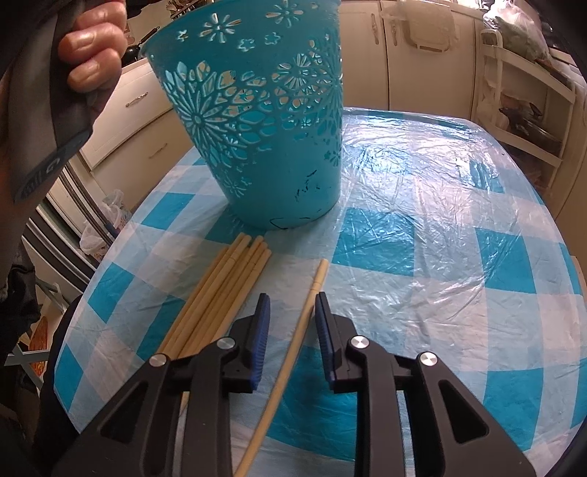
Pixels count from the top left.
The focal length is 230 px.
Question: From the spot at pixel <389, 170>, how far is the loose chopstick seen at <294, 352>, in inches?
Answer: ~7.1 in.

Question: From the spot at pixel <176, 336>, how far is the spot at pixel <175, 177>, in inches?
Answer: ~9.0 in.

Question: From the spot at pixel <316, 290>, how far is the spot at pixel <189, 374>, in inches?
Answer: ~3.5 in.

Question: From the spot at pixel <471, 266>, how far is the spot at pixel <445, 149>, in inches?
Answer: ~6.6 in.

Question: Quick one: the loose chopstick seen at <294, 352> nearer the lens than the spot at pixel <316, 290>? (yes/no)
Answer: Yes.

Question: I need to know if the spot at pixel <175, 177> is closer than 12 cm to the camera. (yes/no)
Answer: No.

